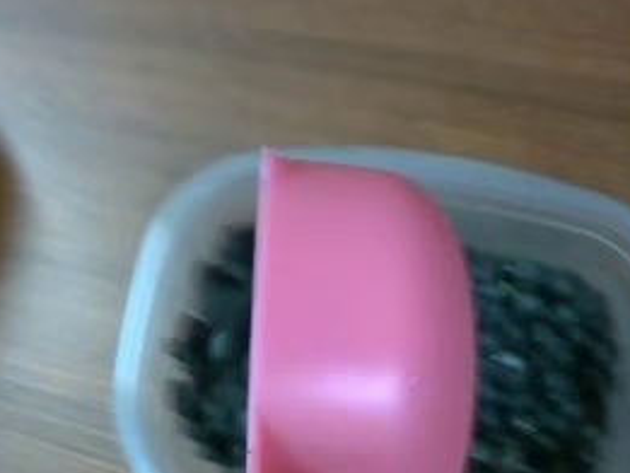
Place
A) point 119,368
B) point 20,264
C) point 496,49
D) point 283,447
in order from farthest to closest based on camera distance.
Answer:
point 20,264, point 496,49, point 119,368, point 283,447

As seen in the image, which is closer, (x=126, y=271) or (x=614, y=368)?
(x=614, y=368)

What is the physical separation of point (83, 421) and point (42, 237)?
0.267 feet

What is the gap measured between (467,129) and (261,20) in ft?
0.318

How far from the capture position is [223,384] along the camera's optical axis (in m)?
0.248

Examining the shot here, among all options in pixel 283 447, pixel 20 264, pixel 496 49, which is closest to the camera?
pixel 283 447

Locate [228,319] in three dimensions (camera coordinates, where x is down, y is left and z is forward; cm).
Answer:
(2.7, 2.9, 25.2)

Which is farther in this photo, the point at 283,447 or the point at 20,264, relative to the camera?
the point at 20,264

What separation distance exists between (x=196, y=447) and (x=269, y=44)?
169 millimetres

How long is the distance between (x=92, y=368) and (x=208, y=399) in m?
0.088

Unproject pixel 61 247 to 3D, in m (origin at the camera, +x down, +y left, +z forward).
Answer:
(0.005, 0.109, 0.329)

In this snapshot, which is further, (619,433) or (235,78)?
(235,78)

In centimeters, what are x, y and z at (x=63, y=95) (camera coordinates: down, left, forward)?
(-6.2, 11.1, 34.4)

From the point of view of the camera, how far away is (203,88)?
0.331m

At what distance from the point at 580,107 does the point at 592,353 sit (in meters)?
0.097

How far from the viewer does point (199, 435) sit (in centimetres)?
24.7

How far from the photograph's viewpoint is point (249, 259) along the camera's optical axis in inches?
10.01

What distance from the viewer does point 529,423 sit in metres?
0.252

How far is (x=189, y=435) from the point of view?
0.806 ft

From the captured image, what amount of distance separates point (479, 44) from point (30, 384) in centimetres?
22.7

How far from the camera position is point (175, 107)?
0.332 m

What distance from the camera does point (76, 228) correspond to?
33.0cm

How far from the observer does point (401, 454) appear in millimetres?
120
